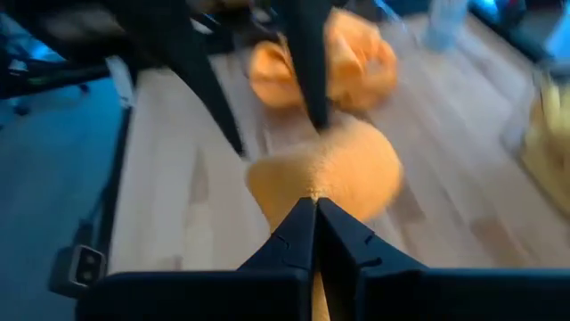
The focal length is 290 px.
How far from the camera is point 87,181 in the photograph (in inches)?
17.80

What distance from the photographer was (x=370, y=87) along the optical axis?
0.445 meters

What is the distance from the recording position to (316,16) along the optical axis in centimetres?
13.4

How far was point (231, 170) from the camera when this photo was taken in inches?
17.30

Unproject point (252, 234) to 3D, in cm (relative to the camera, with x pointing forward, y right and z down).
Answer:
(37.4, -4.9, 9.5)

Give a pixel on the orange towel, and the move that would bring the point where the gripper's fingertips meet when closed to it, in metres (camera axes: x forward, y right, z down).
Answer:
(321, 182), offset (0.012, 0.003, -0.010)

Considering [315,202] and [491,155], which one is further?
[491,155]

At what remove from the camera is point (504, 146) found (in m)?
0.420

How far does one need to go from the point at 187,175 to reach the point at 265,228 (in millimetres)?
156

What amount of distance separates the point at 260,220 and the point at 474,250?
0.860 feet

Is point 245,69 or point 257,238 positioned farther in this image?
point 245,69

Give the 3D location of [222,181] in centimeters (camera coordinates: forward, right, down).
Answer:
(42.8, -10.1, 2.9)

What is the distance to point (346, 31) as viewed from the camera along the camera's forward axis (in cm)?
47.4

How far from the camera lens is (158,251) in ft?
1.217

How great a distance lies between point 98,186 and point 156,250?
0.528ft

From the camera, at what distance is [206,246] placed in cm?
37.0

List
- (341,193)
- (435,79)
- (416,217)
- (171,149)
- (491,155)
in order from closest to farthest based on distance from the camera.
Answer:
(341,193) → (416,217) → (491,155) → (171,149) → (435,79)

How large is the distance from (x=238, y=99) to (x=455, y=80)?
0.394m
